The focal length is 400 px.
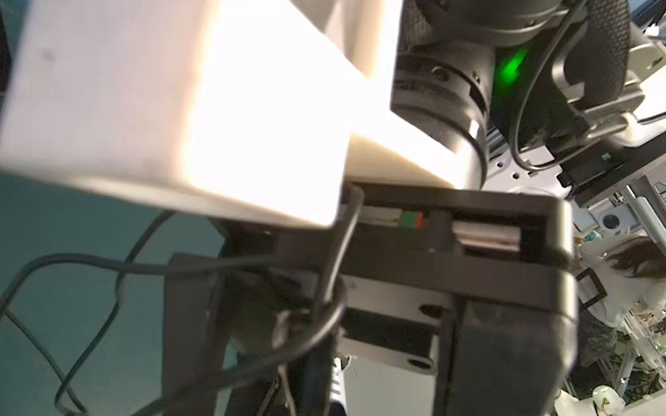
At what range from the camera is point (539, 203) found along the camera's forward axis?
0.343 ft

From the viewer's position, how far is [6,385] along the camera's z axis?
0.270 m

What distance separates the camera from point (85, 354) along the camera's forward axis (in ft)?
1.010

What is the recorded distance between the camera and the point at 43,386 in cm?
28.5

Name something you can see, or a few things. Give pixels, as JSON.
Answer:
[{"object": "thin cable", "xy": [117, 267]}]

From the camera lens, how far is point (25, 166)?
0.157ft
